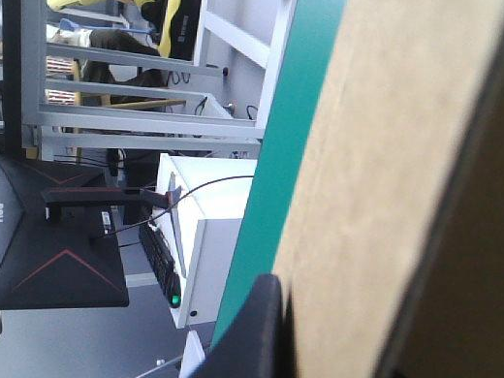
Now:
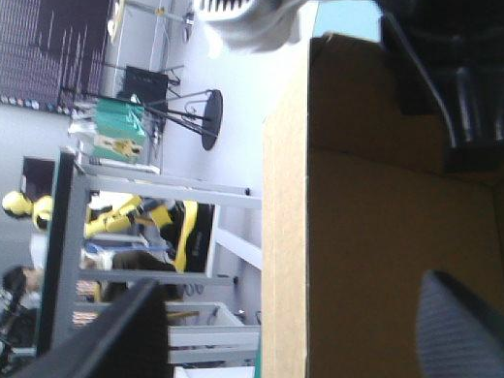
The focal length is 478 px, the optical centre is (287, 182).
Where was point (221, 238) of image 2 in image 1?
[210, 23]
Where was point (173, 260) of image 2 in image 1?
[157, 44]
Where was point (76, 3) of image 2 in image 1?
out of view
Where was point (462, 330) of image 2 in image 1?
on the gripper
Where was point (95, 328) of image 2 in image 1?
on the gripper
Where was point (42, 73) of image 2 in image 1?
out of view
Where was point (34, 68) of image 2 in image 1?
out of view
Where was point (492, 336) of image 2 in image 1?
on the gripper
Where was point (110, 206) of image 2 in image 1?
out of view
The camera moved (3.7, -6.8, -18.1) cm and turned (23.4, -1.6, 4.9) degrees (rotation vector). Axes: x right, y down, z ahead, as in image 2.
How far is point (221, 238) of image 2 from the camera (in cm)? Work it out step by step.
In image 1: (210, 23)
Lens distortion: small
Corrected for the turn = (210, 23) rotated by (-23.4, 1.6, -4.9) degrees = (222, 230)
Disparity in y = 230 - 238 = -8 px, too small to triangulate
Depth ~ 286.3 cm
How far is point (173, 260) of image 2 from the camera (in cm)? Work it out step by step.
In image 1: (157, 44)
Lens distortion: small
Corrected for the turn = (157, 44) rotated by (-23.4, 1.6, -4.9) degrees = (172, 254)
Disparity in y = 254 - 260 = -6 px, too small to triangulate
Depth ~ 347.8 cm
